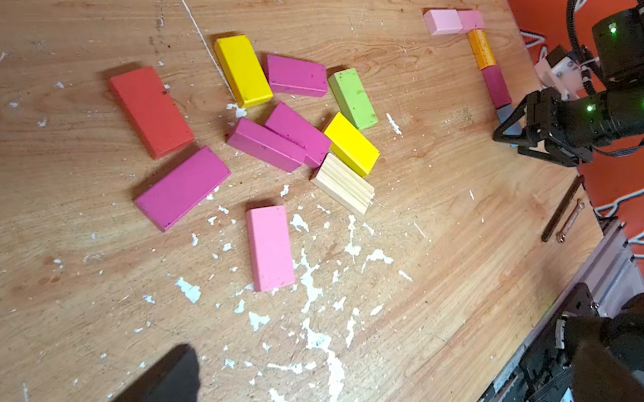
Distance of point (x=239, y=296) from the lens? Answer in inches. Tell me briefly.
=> Point (x=239, y=296) sits 12 in from the camera.
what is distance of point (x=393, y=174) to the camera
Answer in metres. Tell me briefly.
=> Looking through the camera, point (x=393, y=174) is about 0.40 m away.
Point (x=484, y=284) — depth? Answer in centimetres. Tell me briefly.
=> In this image, the depth of point (x=484, y=284) is roughly 43 cm.
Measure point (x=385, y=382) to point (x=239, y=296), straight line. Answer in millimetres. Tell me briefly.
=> In the real scene, point (x=385, y=382) and point (x=239, y=296) are separated by 154 mm, point to point.
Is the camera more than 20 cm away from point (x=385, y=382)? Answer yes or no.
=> Yes
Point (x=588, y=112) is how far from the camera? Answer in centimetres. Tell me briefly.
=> From where the picture was taken, point (x=588, y=112) is about 40 cm away.
